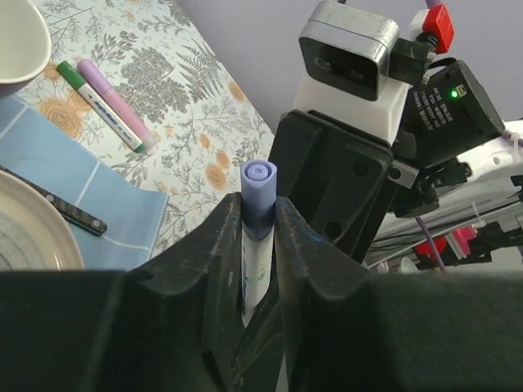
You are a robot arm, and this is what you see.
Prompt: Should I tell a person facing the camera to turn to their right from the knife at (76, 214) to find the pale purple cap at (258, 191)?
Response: no

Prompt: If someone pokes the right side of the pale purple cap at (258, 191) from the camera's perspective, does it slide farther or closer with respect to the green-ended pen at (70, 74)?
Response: closer

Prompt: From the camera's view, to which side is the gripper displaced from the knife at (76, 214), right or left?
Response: right

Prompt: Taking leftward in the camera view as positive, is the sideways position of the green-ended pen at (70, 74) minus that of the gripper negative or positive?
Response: positive

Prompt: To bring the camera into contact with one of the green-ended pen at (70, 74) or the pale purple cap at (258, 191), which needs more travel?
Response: the green-ended pen

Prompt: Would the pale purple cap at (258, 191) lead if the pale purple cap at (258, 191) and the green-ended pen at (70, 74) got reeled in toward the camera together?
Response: yes

